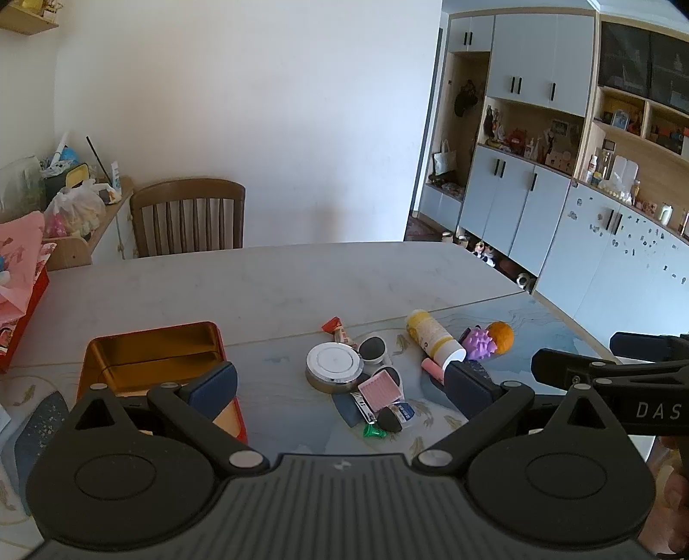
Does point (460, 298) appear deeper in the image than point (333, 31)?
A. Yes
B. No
B

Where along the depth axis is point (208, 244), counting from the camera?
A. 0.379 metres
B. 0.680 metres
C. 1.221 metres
C

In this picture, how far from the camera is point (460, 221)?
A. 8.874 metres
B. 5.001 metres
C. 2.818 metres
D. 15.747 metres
C

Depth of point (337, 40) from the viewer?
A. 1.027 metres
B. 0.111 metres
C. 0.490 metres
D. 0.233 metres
A

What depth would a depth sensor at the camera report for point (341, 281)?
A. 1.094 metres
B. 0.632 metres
B

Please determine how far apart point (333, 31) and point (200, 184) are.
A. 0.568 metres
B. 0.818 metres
B

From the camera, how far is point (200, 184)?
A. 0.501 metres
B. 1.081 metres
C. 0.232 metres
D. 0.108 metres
B

